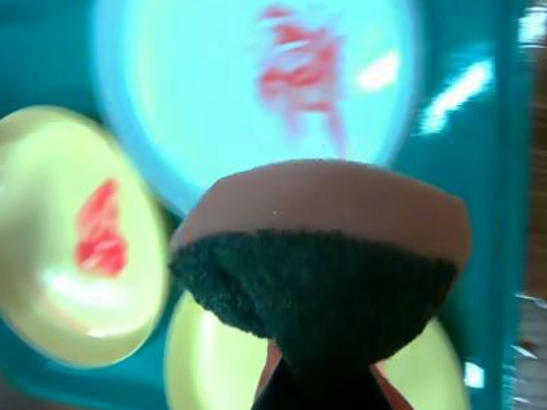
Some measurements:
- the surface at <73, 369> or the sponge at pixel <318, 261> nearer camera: the sponge at pixel <318, 261>
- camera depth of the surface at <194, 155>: 27.0 centimeters
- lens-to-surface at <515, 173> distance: 19.9 centimeters
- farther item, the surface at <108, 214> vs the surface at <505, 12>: the surface at <108, 214>
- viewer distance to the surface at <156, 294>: 30.3 centimeters
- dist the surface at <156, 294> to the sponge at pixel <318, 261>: 25.9 centimeters
